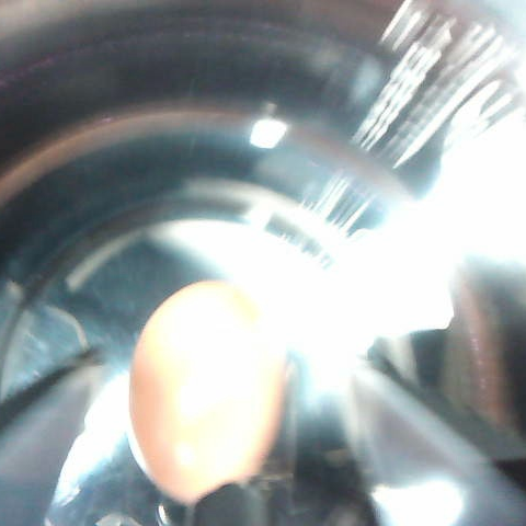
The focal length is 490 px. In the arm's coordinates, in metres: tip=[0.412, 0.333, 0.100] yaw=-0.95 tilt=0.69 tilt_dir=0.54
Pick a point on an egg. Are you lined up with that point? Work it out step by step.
Egg: pixel (207, 400)
Spot straight below the gripper: (218, 365)
Offset right in the image ≈ -0.003 m
Offset up in the image ≈ -0.010 m
Image right, in the arm's axes = (cos(yaw), sin(yaw)) = (cos(-0.95), sin(-0.95)) = (0.582, -0.813)
Image up, in the arm's axes = (-sin(yaw), cos(yaw)) = (0.813, 0.582)
Move = offset right · image right + offset up · image up = -0.003 · (0.582, -0.813) + (-0.010) · (0.813, 0.582) = (-0.010, -0.003) m
Target = tip + move = (0.412, 0.333) + (-0.010, -0.003) = (0.402, 0.330) m
Length of the move = √((-0.010)² + (-0.003)²) = 0.010 m
Lined up (within 0.02 m)? 0.010 < 0.02, so yes
